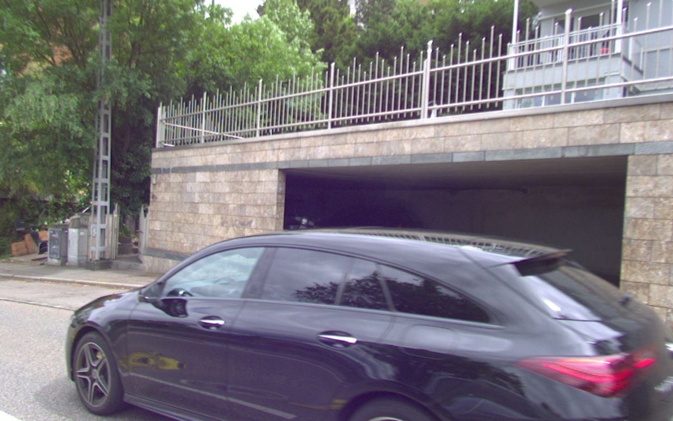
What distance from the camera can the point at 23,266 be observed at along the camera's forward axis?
55.4 ft

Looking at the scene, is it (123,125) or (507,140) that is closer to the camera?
(507,140)

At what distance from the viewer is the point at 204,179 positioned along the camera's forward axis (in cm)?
1270

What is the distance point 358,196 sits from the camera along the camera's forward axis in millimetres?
19384

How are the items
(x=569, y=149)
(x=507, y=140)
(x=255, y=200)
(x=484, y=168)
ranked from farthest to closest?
(x=255, y=200)
(x=484, y=168)
(x=507, y=140)
(x=569, y=149)

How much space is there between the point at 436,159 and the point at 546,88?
1813 millimetres

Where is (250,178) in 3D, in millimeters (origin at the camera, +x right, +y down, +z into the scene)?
(-1912, -680, 11555)

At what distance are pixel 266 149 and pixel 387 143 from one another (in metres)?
3.11

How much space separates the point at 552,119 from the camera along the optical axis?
7.50m

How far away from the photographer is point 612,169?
951 cm

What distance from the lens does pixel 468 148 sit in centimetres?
823

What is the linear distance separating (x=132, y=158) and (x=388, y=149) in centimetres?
1023

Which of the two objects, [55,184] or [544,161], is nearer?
[544,161]

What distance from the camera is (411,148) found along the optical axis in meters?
8.89

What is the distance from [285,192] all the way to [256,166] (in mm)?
946

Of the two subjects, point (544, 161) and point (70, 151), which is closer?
point (544, 161)

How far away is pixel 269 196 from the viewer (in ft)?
36.4

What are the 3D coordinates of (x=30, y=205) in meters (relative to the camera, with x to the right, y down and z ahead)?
(-12.20, -0.22, 20.02)

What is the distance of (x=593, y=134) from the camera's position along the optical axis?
7.20m

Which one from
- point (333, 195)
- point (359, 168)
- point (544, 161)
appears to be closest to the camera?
point (544, 161)

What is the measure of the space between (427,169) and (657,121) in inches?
163

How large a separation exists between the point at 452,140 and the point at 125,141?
11541 mm

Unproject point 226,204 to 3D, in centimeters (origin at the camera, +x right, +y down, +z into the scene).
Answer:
(-259, -14, 1210)
